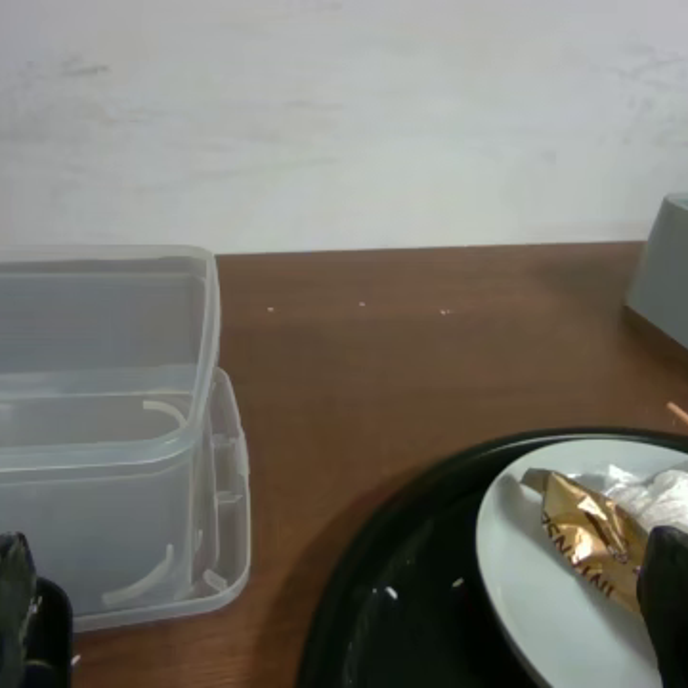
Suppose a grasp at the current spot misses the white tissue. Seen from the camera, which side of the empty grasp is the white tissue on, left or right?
Right.

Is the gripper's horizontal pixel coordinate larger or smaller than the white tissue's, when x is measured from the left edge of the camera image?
Smaller.

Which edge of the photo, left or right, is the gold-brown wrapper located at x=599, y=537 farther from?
Left.

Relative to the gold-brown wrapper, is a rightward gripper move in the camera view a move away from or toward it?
Toward.

